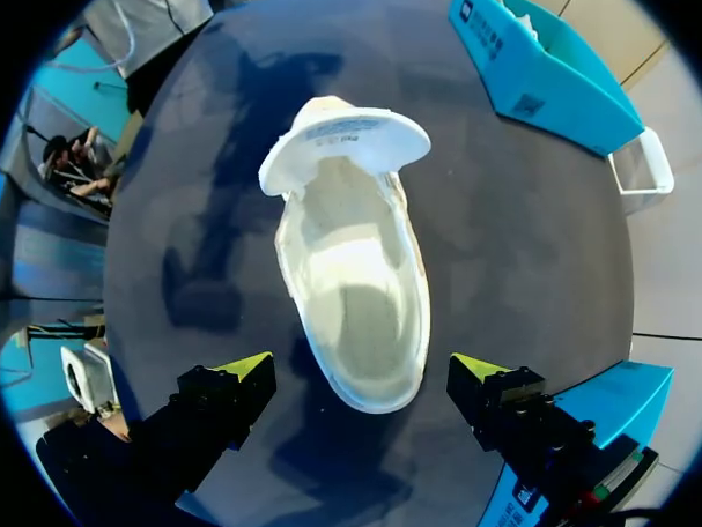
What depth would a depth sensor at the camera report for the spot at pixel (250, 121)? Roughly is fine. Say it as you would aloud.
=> eleven inches
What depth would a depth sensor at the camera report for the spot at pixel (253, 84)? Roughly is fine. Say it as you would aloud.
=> eleven inches
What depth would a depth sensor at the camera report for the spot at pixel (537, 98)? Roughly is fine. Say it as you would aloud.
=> eight inches
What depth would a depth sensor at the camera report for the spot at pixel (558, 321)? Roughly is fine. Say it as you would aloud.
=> nine inches
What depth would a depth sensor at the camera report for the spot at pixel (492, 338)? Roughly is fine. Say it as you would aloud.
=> nine inches
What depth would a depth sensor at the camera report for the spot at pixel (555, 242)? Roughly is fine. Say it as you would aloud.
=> nine inches
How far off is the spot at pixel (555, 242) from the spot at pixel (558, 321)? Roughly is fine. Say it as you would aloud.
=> four inches
